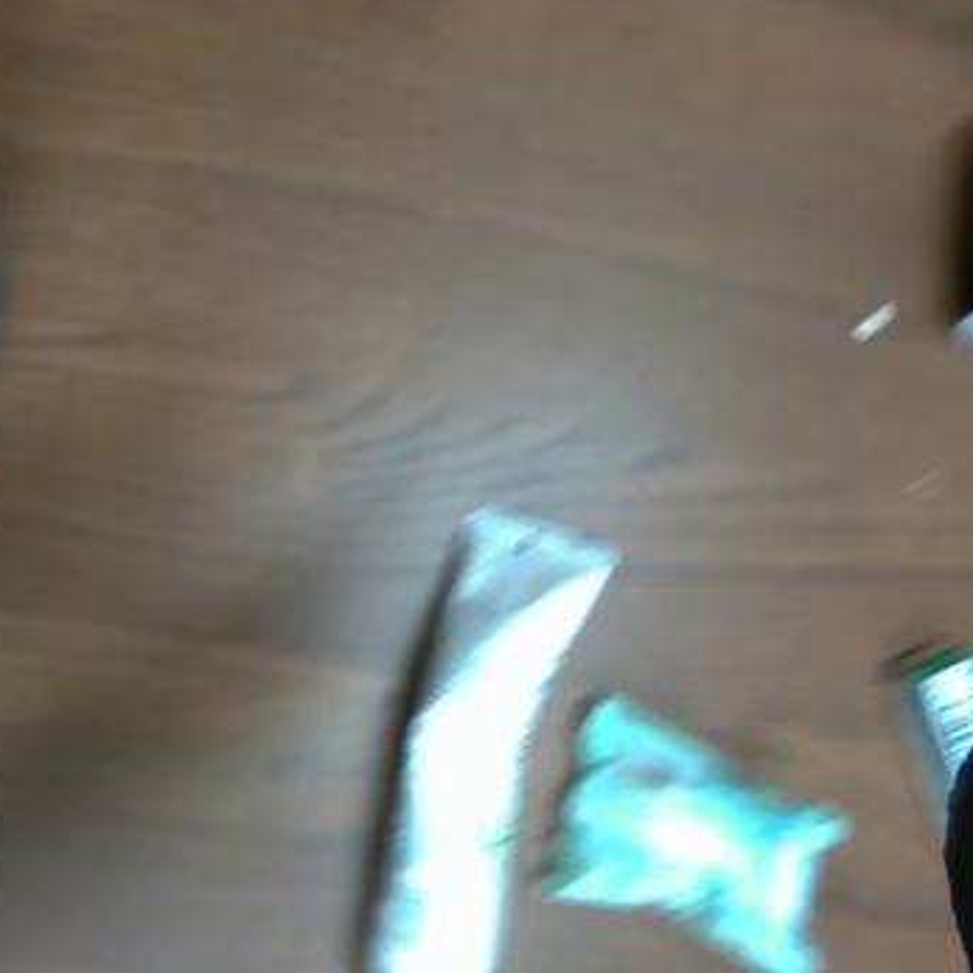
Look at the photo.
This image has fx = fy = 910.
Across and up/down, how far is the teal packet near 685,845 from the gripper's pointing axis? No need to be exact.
right: 4 inches, down: 9 inches
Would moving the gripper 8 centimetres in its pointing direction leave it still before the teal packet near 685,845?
yes
